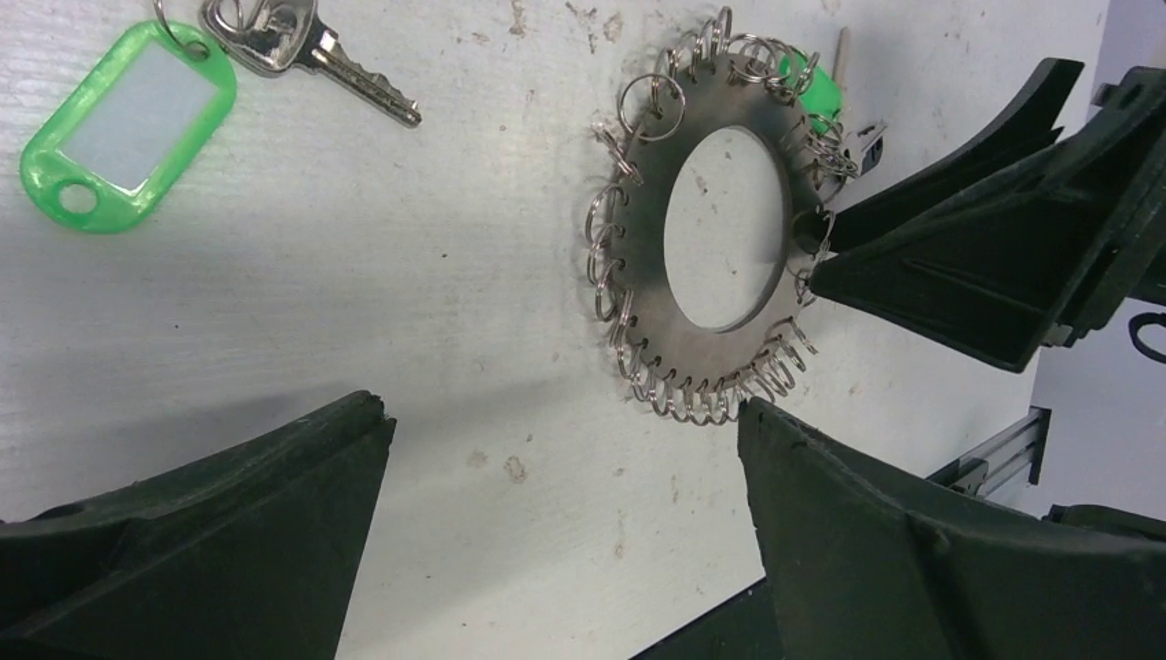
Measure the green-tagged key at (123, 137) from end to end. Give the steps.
Actual span ≈ 4.9 cm
Edge pixels: (52, 219), (210, 39)
Apparent span = sqrt((210 - 52)^2 + (219 - 39)^2) = 240 px
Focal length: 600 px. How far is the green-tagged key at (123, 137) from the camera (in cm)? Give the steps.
Distance = focal length * actual span / apparent span = 600 * 4.9 / 240 = 12.2 cm
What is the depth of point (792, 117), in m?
0.267
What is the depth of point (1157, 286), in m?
0.213
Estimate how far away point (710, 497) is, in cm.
28.4
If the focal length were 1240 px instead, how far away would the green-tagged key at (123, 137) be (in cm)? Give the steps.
Distance = focal length * actual span / apparent span = 1240 * 4.9 / 240 = 25.3 cm
